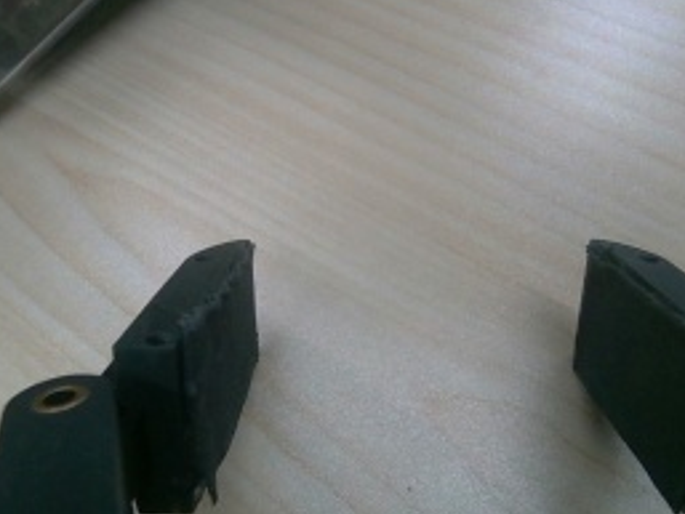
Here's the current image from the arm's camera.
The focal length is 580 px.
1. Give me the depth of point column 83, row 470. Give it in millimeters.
54 millimeters
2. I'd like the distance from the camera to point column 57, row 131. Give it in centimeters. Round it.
14 centimeters
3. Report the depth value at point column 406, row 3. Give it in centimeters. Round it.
16 centimeters
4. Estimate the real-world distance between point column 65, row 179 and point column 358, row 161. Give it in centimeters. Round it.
7 centimeters
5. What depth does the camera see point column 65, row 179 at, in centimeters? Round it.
13 centimeters
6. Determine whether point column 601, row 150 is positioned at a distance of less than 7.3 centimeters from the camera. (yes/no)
no
